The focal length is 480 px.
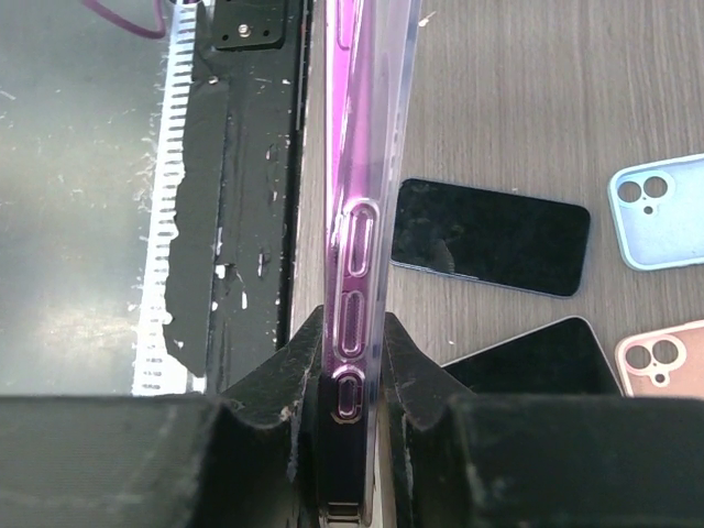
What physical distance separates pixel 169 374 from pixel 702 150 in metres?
0.45

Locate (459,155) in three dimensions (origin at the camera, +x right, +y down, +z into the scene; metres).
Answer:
(0.086, -0.087, 0.378)

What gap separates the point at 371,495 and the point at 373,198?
57mm

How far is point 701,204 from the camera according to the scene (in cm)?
32.8

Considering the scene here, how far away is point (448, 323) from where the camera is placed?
0.36m

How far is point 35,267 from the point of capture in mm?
451

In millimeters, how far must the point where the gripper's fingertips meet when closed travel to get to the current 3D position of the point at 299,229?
258

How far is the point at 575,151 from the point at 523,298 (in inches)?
4.74

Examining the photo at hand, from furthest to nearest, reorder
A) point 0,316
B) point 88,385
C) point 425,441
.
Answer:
point 0,316 → point 88,385 → point 425,441

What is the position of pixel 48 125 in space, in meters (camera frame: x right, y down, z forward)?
(-0.300, -0.137, 0.475)

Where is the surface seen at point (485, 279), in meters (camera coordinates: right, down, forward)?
(0.100, 0.012, 0.352)

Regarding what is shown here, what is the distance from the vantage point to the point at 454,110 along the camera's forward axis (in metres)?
0.39

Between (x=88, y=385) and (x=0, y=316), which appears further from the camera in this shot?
(x=0, y=316)

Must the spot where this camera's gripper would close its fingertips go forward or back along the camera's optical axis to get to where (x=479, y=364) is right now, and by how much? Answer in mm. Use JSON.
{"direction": "forward", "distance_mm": 193}

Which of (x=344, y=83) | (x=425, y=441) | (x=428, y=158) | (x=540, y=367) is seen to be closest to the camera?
(x=425, y=441)

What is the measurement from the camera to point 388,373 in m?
0.09

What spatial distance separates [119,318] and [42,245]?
0.372 feet

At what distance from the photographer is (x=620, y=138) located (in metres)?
0.35

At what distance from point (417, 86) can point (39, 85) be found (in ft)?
1.26

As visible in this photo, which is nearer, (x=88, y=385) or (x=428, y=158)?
(x=428, y=158)

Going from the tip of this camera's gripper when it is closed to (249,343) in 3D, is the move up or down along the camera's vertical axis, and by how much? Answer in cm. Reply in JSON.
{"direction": "down", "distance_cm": 4.8}

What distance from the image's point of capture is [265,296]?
0.40 meters

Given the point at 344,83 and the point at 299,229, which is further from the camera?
the point at 299,229

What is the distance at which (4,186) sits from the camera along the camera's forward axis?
475 mm

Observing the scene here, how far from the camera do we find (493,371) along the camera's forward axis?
339 millimetres

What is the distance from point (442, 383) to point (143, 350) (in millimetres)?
382

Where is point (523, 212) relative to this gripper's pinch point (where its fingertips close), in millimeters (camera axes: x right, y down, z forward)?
(128, -56, 204)
